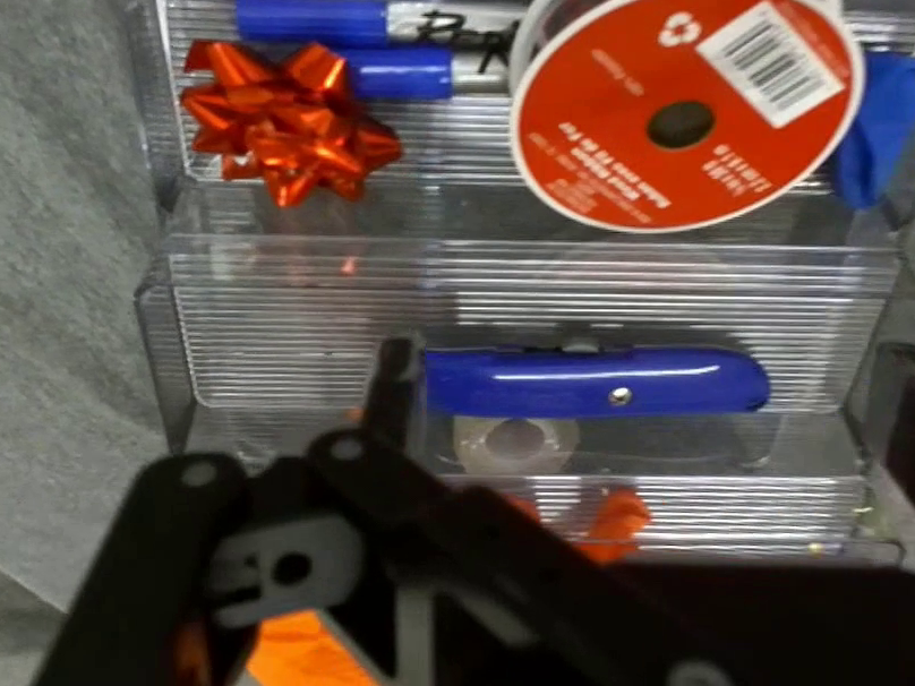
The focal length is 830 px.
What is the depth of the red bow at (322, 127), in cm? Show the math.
Real size ≈ 5.8 cm
Endpoints: (197, 122), (391, 130)
Size in pixels = sqrt((391 - 197)^2 + (130 - 122)^2) = 194 px
Depth = focal length * real size / size in pixels = 830 * 5.8 / 194 = 24.8 cm
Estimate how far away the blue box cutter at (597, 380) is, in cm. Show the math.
Real size ≈ 2.4 cm
Endpoints: (597, 353), (598, 417)
Size in pixels = sqrt((598 - 597)^2 + (417 - 353)^2) = 64 px
Depth = focal length * real size / size in pixels = 830 * 2.4 / 64 = 31.1 cm
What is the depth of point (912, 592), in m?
0.09
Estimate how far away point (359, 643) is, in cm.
11.0
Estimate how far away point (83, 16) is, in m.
0.27
